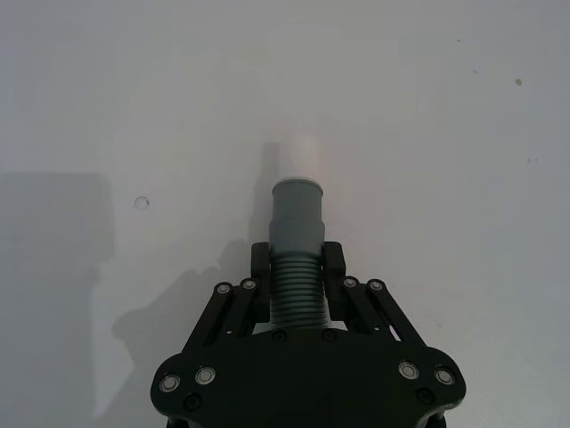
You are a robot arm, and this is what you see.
| farther of the spot at pixel (317, 153) and the spot at pixel (437, 55) | spot at pixel (437, 55) |
| measured depth of the spot at pixel (411, 117) (centimetres) | 22 |
| depth reading for the spot at pixel (223, 300) (centimetres) | 14 |
| depth to the spot at pixel (504, 301) (centimetres) | 19 |
